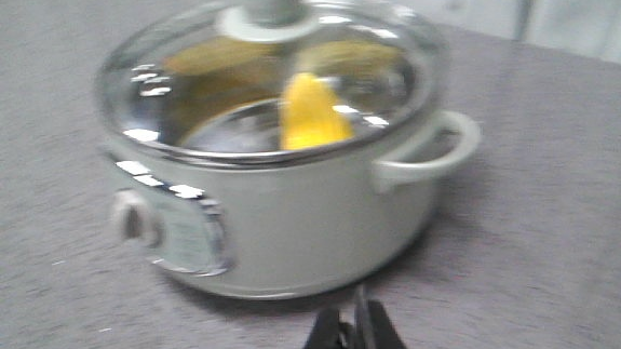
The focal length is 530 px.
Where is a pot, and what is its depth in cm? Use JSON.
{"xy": [243, 213], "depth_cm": 31.0}
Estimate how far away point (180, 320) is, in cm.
38.2
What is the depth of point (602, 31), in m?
0.636
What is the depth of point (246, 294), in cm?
35.9
